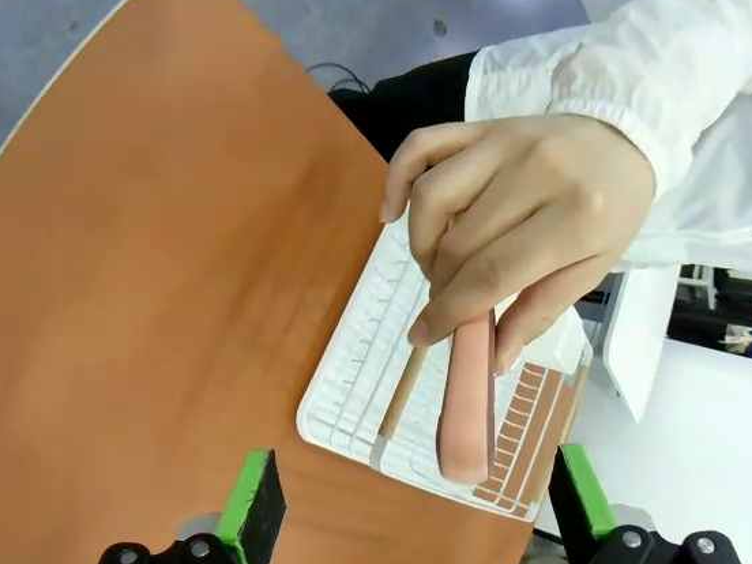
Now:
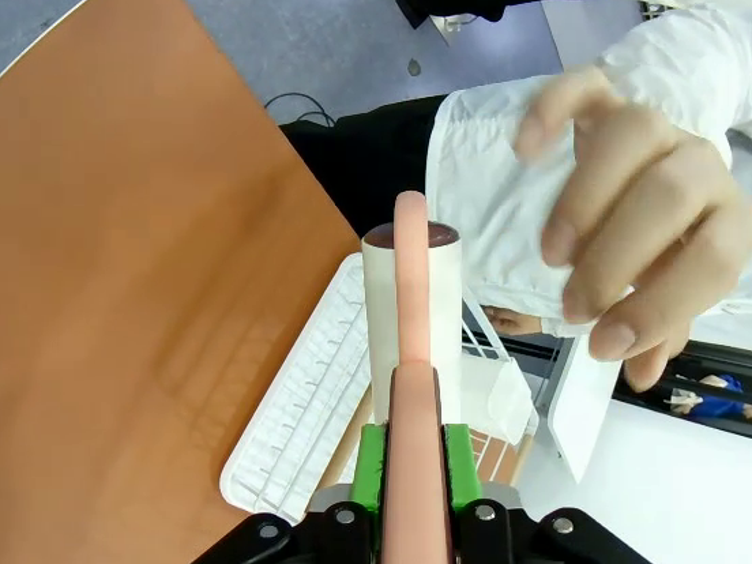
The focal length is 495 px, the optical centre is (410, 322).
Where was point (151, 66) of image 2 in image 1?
[200, 47]
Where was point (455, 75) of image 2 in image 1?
[481, 32]
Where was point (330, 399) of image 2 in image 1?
[391, 337]
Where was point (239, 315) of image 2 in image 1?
[303, 263]
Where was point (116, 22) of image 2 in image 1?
[162, 13]
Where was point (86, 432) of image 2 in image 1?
[170, 380]
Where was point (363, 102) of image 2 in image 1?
[395, 66]
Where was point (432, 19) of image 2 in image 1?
out of view
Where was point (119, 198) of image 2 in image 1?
[185, 166]
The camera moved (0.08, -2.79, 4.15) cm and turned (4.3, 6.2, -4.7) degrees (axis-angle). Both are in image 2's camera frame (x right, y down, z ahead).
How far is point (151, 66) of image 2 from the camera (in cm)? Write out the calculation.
Match in image 1: (200, 47)
Lens distortion: too large to triangulate
Depth by eye: about 32.9 cm
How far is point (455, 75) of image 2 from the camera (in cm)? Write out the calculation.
Match in image 1: (481, 32)
Lens distortion: too large to triangulate
Depth by eye: about 196.0 cm
